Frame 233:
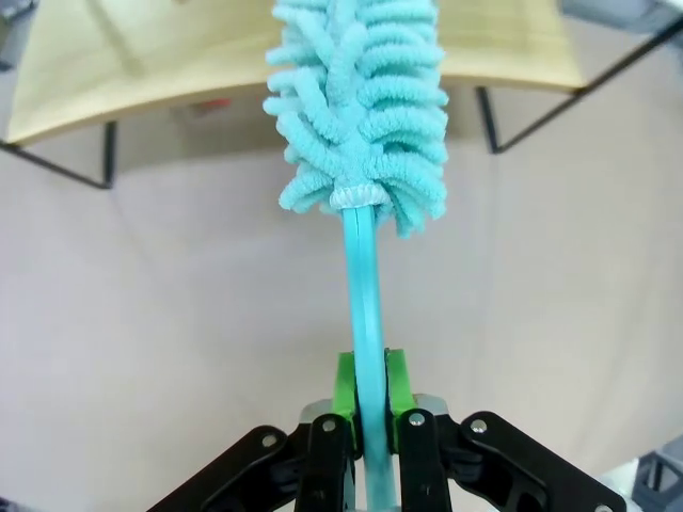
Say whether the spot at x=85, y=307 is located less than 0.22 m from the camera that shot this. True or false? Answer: false
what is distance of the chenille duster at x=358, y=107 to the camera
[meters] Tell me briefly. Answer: 0.114 m or so.
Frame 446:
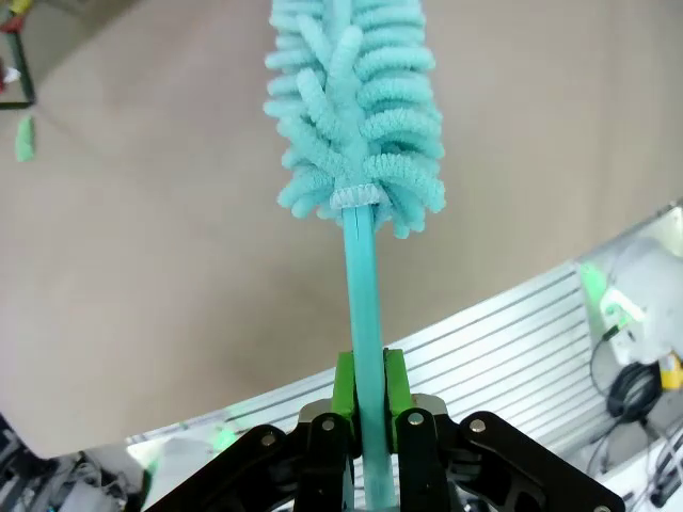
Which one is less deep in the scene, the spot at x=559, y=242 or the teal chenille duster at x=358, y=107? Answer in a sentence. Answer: It's the teal chenille duster at x=358, y=107.
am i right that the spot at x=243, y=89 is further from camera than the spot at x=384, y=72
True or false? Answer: true
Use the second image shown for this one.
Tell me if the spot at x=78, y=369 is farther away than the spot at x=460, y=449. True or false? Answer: true
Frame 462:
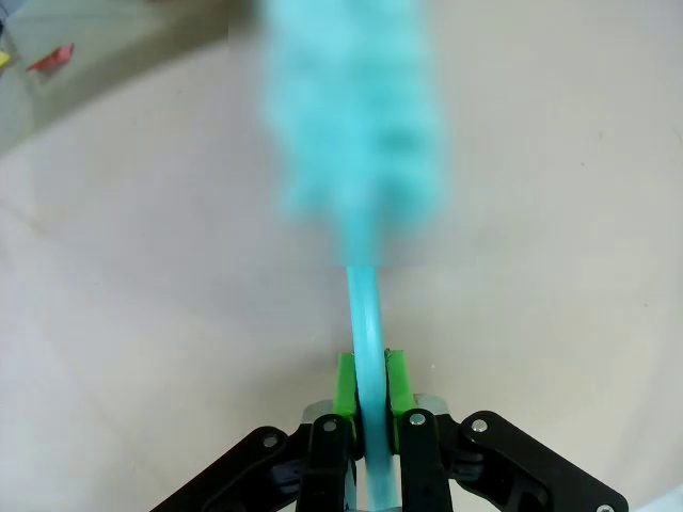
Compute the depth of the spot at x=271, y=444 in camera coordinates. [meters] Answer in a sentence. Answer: I'd estimate 0.097 m.
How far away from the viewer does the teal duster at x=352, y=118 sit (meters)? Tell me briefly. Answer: Around 0.106 m.
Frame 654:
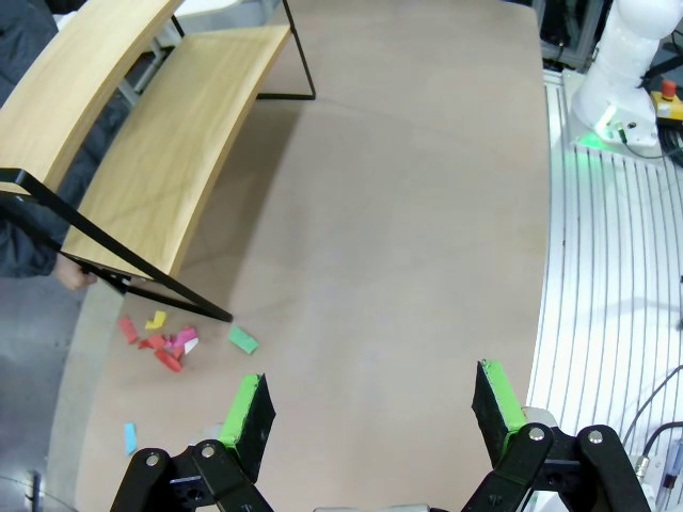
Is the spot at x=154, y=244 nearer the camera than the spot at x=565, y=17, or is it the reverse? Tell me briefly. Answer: The spot at x=154, y=244, by the look of it.
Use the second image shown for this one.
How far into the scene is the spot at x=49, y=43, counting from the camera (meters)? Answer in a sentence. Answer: The camera is 0.268 m from the spot at x=49, y=43.
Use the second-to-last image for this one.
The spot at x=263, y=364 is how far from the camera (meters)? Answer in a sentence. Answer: I'd say 0.222 m.
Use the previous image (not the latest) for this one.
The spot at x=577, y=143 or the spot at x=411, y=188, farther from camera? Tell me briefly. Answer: Farther: the spot at x=577, y=143
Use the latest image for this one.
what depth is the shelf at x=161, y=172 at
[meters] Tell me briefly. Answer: Looks like 0.419 m.
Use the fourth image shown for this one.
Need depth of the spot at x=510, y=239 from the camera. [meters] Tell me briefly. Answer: About 0.493 m from the camera.
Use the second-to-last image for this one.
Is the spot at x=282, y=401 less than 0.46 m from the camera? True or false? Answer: true
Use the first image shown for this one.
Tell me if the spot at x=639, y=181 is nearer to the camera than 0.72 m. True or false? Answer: true
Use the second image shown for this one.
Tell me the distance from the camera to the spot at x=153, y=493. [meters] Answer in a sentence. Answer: The camera is 0.474 m from the spot at x=153, y=493.
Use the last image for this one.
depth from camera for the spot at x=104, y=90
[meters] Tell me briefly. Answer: Somewhere near 0.232 m.
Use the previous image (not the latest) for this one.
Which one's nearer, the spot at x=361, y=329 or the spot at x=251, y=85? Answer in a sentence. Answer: The spot at x=361, y=329 is in front.
